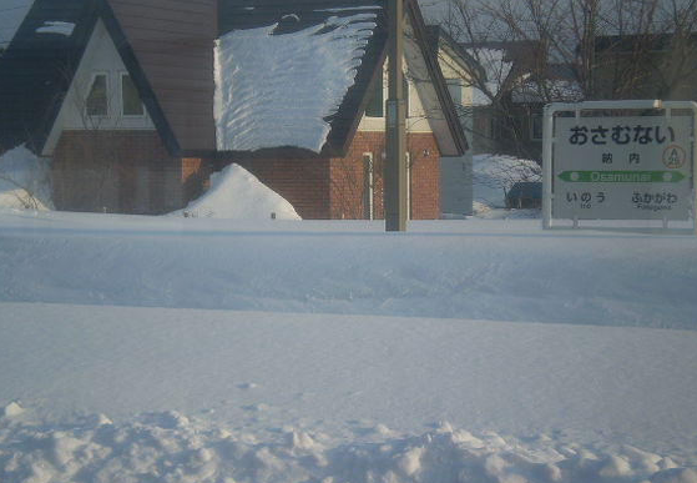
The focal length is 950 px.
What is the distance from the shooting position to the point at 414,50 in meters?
23.6

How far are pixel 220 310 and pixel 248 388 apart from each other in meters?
2.73

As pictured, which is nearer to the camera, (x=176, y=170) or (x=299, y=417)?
(x=299, y=417)

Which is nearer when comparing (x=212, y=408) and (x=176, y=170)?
(x=212, y=408)

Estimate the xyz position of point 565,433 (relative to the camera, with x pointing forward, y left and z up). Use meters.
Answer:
(5.65, -1.29, -1.14)

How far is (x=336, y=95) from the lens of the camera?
897 inches

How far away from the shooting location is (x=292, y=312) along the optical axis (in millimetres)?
9094

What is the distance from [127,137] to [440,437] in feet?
64.7

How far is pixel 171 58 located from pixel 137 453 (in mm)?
18626

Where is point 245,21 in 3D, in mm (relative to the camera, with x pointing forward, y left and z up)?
(24848, 2697, 5720)

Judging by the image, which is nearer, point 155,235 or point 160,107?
point 155,235

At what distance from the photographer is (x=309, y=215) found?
23495 millimetres

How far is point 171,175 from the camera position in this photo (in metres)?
23.1

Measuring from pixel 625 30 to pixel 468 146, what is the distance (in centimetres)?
1176

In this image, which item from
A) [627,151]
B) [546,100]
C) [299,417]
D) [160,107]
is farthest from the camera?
[160,107]

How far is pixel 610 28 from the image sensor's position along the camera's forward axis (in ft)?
53.3

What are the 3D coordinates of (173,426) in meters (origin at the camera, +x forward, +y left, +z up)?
(5.67, 1.04, -1.10)

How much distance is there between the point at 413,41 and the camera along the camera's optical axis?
22210mm

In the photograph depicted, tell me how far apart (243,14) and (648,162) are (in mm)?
16006

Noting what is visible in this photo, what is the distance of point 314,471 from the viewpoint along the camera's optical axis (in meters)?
4.93

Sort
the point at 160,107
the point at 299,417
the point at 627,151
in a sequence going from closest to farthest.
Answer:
the point at 299,417
the point at 627,151
the point at 160,107

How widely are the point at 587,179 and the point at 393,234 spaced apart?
8.03 ft

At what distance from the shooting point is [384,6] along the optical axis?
2395 centimetres
